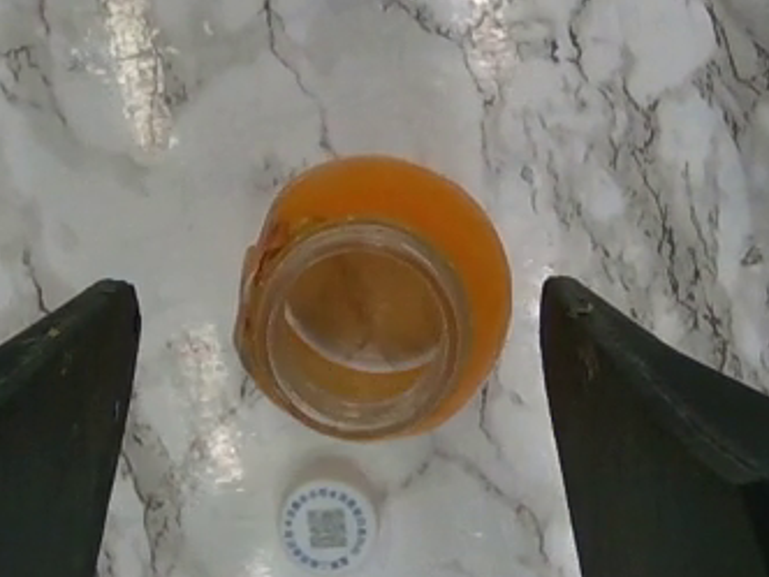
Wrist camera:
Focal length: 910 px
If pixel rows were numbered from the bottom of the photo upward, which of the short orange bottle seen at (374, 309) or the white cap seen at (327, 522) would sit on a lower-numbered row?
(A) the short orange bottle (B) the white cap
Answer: B
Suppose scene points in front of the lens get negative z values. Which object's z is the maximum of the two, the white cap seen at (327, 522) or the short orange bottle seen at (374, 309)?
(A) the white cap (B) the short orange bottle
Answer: B
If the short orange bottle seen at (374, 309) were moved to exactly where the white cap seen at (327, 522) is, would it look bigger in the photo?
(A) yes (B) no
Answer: B
